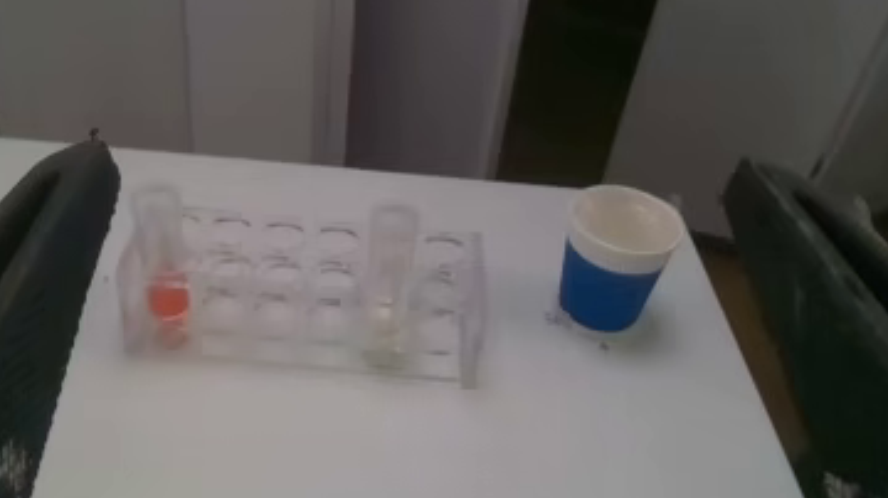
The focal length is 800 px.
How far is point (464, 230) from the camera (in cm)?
67.5
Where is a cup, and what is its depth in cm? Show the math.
Position in the image: (625, 225)
Endpoints: (577, 321), (641, 193)
Size in pixels = √((641 - 577)² + (321 - 193)²) = 143 px
True size ≈ 10.1 cm
Depth = focal length · true size / size in pixels = 800 · 10.1 / 143 = 56.5 cm
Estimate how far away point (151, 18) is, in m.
1.427
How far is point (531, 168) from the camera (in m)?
2.046
